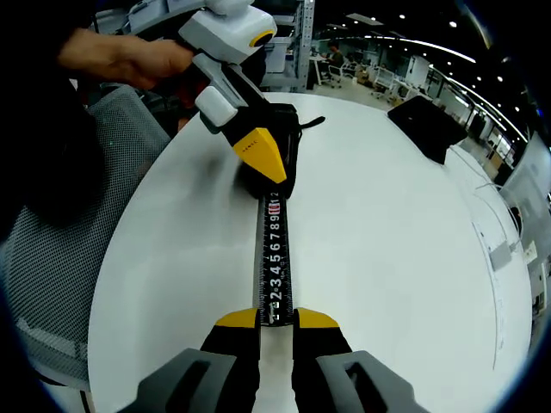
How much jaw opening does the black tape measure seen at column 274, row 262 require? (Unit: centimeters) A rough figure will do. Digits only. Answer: 2
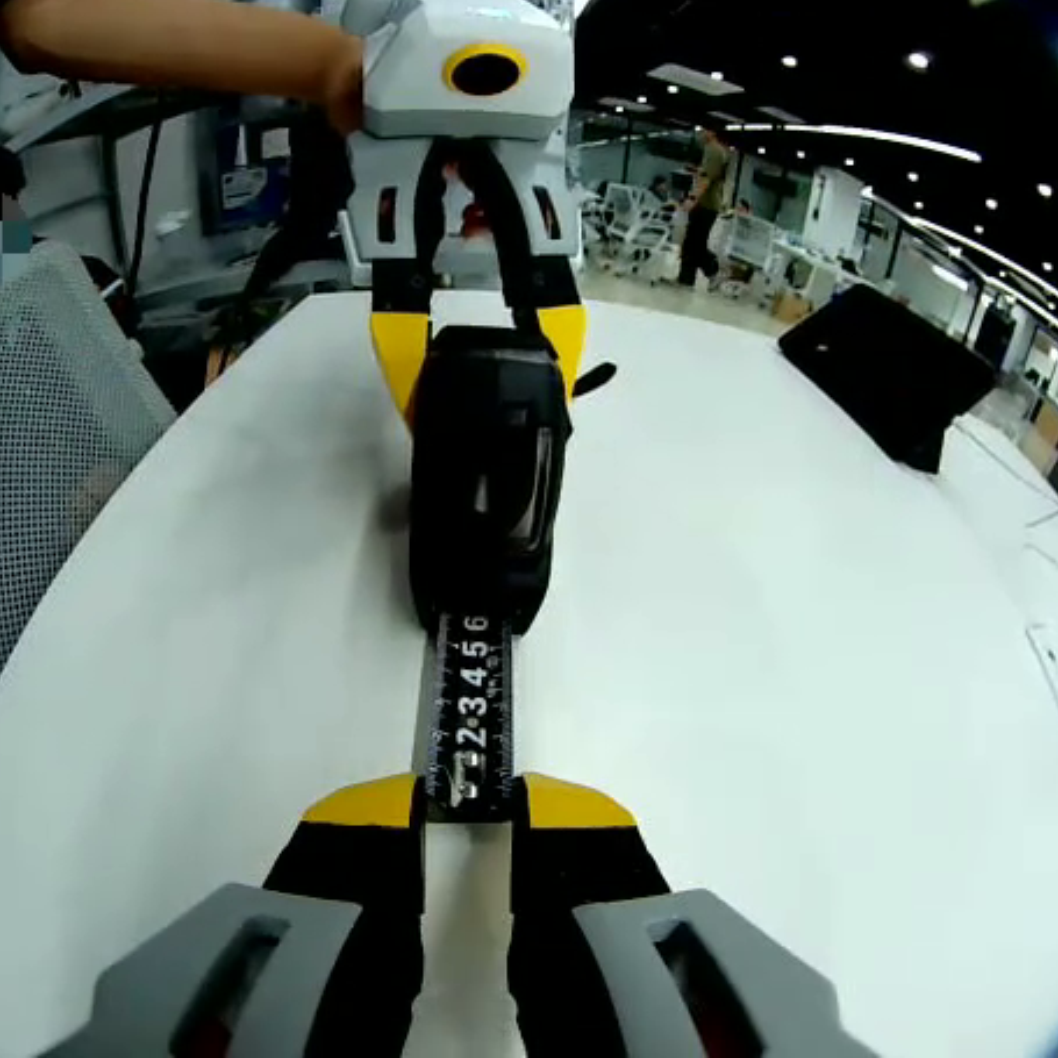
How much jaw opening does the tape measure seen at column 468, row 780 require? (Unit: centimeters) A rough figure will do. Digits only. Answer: 2
